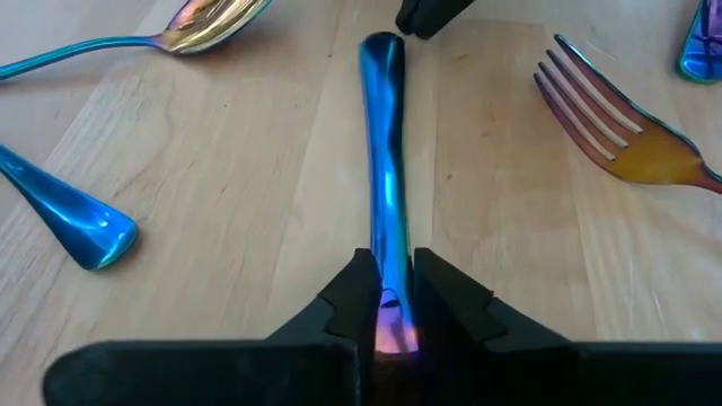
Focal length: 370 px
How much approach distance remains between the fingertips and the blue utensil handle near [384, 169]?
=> Looks like 2.3 cm.
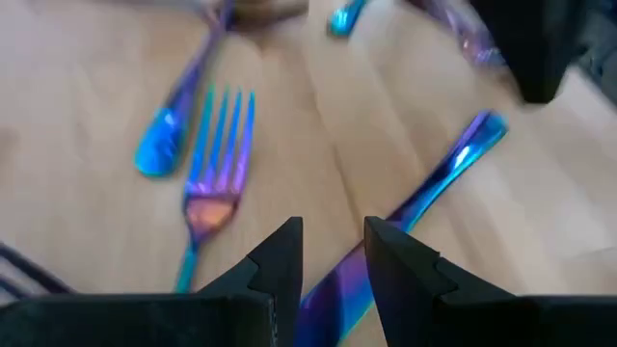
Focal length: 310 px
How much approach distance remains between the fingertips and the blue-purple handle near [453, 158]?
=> Looks like 6.8 cm.
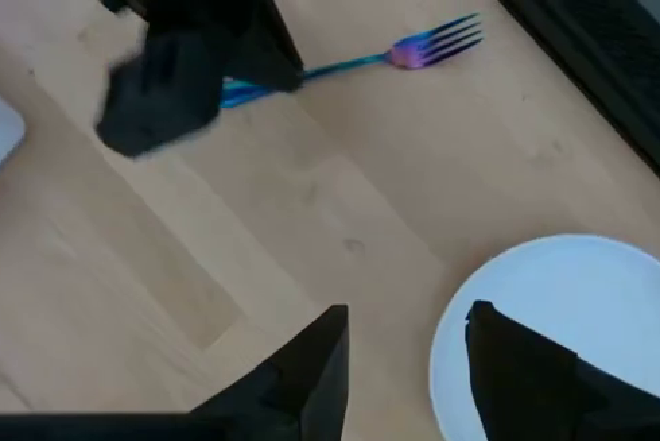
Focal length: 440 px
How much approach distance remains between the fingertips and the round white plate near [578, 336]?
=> Looks like 17.9 cm.
